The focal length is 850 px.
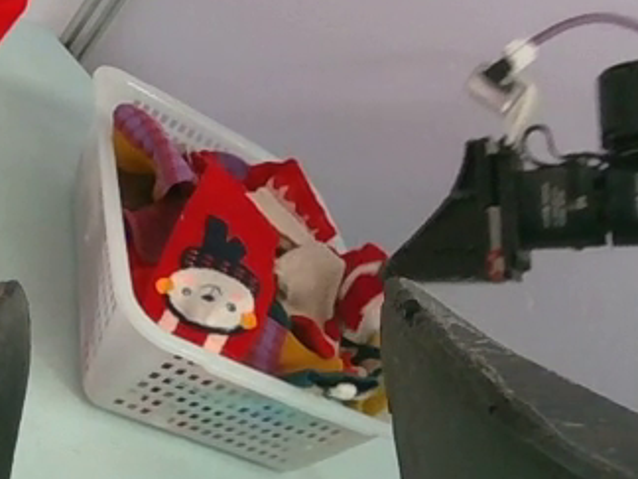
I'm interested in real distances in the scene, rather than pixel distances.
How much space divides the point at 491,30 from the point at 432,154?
0.134 metres

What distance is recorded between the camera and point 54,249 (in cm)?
66.6

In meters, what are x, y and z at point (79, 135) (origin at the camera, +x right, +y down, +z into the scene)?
(-0.243, -0.106, 0.830)

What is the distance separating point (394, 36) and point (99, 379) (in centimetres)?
50.3

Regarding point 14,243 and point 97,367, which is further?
point 14,243

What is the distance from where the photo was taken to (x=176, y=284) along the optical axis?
1.861 ft

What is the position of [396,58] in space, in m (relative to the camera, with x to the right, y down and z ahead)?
(0.078, -0.188, 0.885)

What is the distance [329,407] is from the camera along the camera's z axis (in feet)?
1.845

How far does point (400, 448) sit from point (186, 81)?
2.924 ft

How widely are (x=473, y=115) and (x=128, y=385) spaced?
0.474m

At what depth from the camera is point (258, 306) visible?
1.883 feet

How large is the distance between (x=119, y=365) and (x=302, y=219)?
203 mm

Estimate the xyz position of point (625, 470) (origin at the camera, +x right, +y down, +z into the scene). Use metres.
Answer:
(0.024, 0.019, 0.073)

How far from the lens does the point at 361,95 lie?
90.3 cm

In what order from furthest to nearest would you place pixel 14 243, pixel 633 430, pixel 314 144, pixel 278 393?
pixel 314 144
pixel 14 243
pixel 278 393
pixel 633 430

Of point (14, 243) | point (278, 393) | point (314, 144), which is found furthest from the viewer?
point (314, 144)

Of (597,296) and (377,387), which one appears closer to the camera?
(377,387)

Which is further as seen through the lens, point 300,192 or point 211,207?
point 300,192

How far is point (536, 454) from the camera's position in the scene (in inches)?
3.23

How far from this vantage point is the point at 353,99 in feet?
2.978

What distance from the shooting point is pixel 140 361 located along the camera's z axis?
1.707 ft

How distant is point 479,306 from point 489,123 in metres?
0.183

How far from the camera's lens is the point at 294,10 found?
92.3cm
